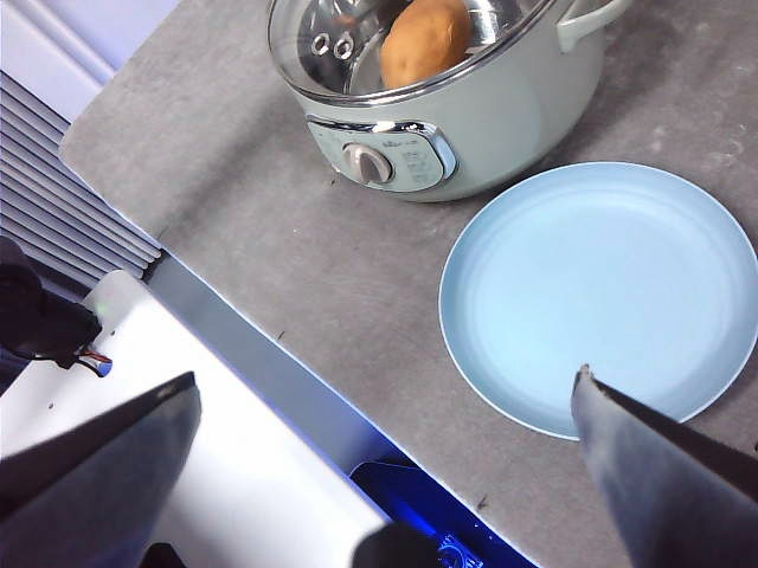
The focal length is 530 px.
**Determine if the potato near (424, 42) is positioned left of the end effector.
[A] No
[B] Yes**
A

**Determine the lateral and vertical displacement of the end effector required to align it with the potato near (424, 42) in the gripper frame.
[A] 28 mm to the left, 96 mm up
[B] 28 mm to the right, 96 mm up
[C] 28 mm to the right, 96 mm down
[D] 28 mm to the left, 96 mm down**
B

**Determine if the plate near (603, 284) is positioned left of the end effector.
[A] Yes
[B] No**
B

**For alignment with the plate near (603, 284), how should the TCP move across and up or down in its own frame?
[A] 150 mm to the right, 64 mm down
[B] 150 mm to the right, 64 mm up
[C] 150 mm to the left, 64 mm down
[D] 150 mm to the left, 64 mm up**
A

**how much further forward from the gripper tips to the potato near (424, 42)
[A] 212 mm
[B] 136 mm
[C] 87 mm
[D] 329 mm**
D

